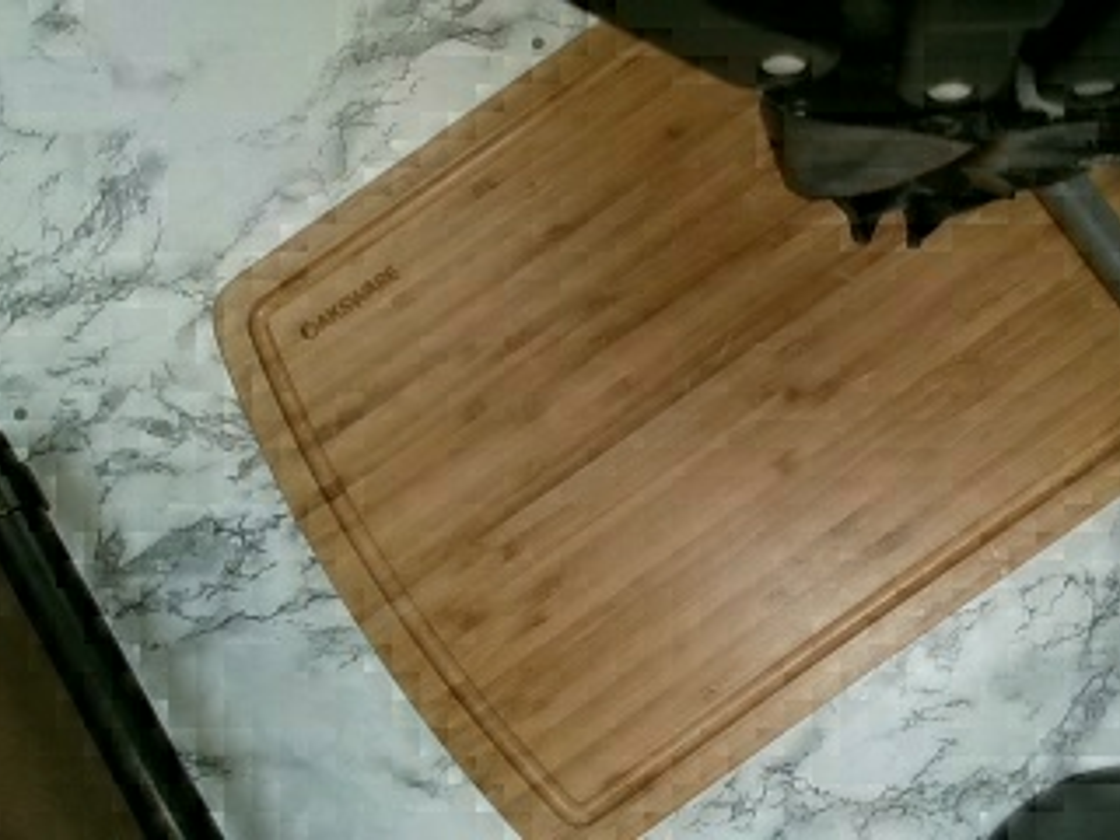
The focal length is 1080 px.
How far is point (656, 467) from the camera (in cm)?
45.2
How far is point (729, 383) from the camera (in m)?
0.45
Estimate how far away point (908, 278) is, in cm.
45.2
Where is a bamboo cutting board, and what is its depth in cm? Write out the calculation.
Pixel: (673, 439)
Edges: (486, 106), (878, 661)
Apparent size = √((878 - 486)² + (661 - 106)²) = 679 px
Actual size ≈ 29.2 cm
Depth = focal length · actual size / apparent size = 1080 · 29.2 / 679 = 46.4 cm
